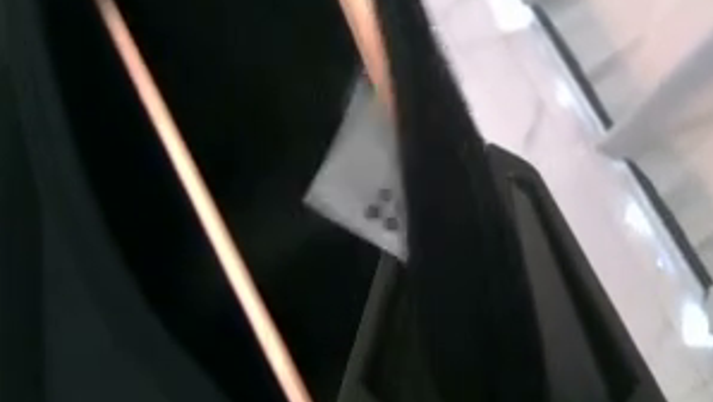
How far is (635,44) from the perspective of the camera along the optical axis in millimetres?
1547

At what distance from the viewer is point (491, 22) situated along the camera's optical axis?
1.668 m

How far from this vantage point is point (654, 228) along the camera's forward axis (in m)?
1.548

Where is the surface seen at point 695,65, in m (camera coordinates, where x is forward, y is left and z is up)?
(1.377, -0.619, 0.247)

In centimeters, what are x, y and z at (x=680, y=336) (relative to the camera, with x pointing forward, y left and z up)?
(145.3, -62.2, -26.0)

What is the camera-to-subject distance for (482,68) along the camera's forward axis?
5.250 ft

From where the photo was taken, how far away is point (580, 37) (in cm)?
164.6

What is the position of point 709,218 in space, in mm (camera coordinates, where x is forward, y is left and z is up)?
(1491, -697, -36)

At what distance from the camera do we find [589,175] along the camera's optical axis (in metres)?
1.561

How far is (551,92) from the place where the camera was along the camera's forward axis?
163.2 centimetres

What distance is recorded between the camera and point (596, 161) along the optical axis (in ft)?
5.194

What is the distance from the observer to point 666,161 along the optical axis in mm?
1536
